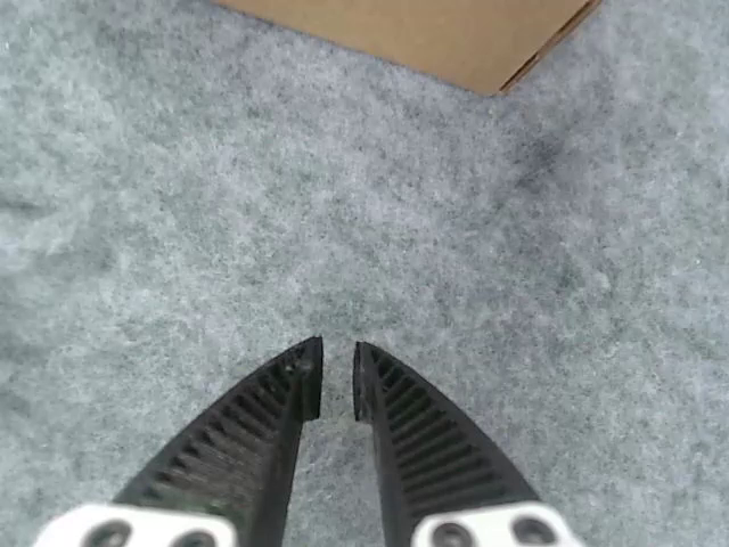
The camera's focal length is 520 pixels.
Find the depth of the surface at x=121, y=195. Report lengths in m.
0.19m
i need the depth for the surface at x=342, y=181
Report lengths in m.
0.21m
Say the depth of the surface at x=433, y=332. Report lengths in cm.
21cm
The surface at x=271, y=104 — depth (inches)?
8in
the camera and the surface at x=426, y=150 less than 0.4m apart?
yes
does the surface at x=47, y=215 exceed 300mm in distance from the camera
no
